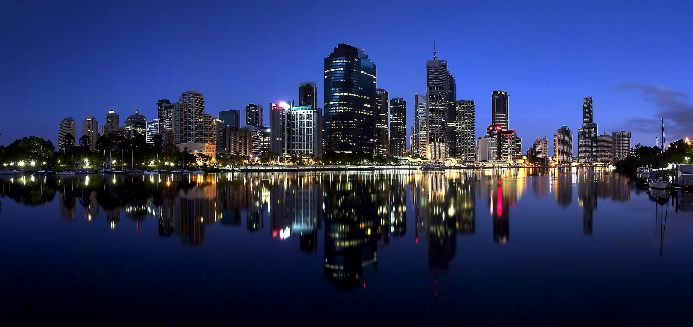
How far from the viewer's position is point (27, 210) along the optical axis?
22.5m

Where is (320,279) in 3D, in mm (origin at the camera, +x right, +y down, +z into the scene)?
(-616, 2780, 9570)

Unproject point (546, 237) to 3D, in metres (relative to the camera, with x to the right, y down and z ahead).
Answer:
(7.61, 2.81, 15.23)

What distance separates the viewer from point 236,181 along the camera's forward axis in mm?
58500

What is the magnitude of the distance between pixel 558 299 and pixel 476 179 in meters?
65.7

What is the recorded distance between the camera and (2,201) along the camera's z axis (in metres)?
28.1

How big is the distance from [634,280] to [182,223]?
16406 mm

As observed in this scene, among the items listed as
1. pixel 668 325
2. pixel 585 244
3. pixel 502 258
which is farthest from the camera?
pixel 585 244

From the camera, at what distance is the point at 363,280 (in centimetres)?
959

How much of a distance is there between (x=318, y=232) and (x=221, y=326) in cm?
913

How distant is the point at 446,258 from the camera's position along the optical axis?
1183cm

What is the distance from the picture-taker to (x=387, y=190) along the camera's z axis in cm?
3941

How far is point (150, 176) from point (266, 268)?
7316cm

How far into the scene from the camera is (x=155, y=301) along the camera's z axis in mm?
7953

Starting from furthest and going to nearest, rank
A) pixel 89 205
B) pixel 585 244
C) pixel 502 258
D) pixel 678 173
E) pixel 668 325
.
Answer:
pixel 678 173, pixel 89 205, pixel 585 244, pixel 502 258, pixel 668 325

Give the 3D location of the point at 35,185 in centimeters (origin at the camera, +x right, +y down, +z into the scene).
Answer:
(-3513, 251, 4519)

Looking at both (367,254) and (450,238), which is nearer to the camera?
(367,254)

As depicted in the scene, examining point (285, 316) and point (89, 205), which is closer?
point (285, 316)

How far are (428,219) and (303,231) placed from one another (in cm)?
666

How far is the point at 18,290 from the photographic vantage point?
8.55m

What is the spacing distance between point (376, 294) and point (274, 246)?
5.64m

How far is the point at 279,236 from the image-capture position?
49.4ft

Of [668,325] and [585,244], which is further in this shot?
[585,244]
